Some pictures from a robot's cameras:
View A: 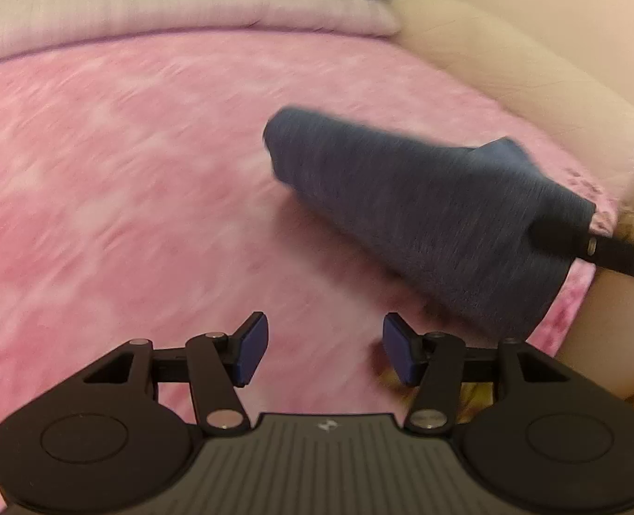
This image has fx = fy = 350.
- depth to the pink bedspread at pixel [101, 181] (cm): 29
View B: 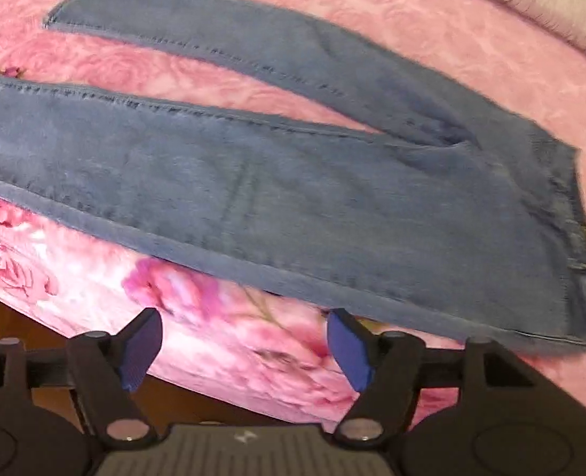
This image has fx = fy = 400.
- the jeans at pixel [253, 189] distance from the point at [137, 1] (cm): 42
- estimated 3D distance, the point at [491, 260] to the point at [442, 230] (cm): 7
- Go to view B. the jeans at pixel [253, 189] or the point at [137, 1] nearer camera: jeans at pixel [253, 189]
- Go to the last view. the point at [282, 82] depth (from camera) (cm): 50
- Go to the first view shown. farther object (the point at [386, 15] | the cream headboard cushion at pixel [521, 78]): point at [386, 15]
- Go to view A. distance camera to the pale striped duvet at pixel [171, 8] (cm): 61
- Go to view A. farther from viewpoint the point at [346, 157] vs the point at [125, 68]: point at [125, 68]
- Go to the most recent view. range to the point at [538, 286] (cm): 41
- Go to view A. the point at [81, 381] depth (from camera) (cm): 7
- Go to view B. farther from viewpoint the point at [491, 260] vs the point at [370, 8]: point at [370, 8]
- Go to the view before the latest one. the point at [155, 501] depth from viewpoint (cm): 4
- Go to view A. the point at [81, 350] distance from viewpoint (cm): 18
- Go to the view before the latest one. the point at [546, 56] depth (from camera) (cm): 77
